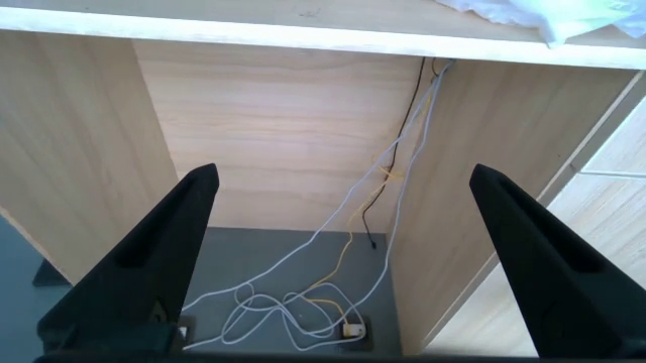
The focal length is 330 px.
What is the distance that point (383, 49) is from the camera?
0.933ft

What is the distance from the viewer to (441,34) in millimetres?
280

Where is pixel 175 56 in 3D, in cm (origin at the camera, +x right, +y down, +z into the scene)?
(-36.1, -32.6, 80.9)

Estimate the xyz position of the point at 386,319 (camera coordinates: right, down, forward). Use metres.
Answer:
(0.203, 0.422, 1.117)

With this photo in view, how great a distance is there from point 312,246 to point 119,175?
0.696m

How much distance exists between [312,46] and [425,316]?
79.9 cm

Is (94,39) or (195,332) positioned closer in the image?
(94,39)

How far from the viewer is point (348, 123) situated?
0.951m

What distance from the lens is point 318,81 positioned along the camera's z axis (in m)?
0.857

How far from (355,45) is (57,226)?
2.065 ft

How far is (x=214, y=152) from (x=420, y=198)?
24.56 inches

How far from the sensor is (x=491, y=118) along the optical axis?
0.614 m

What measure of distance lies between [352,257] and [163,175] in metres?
0.696

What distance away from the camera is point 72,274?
2.115ft

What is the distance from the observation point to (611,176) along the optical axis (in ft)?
1.324

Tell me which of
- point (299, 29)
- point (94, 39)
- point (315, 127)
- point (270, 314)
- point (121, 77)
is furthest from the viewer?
point (270, 314)

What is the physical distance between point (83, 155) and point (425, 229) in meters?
0.796

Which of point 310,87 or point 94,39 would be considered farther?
point 310,87

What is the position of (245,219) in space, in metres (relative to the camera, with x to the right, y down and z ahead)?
(-0.295, 0.106, 1.265)

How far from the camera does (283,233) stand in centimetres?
129.2

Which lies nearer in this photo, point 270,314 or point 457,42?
point 457,42

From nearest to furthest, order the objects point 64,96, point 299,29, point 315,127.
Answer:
point 299,29 → point 64,96 → point 315,127

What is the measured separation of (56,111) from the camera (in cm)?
57.6
